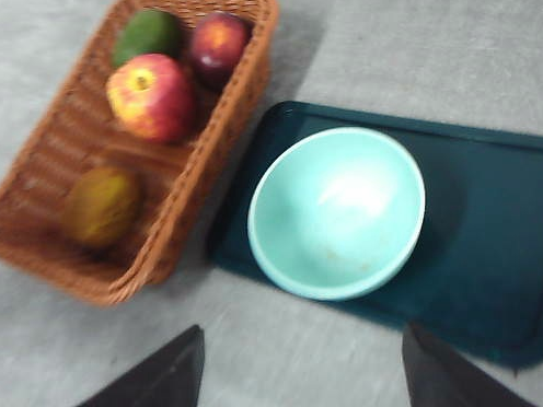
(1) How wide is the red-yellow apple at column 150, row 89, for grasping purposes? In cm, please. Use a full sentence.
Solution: A gripper closing on the red-yellow apple at column 150, row 89 needs an opening of about 6.8 cm.
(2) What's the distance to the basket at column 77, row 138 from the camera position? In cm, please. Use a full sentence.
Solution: The basket at column 77, row 138 has a depth from the camera of 47.4 cm.
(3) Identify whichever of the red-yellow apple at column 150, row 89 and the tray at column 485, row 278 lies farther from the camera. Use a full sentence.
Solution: In terms of distance to the camera, between the red-yellow apple at column 150, row 89 and the tray at column 485, row 278 the larger belongs to the red-yellow apple.
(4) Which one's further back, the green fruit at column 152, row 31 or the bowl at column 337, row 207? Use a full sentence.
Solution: Depth comparison of the green fruit at column 152, row 31 and the bowl at column 337, row 207: the farther is the green fruit.
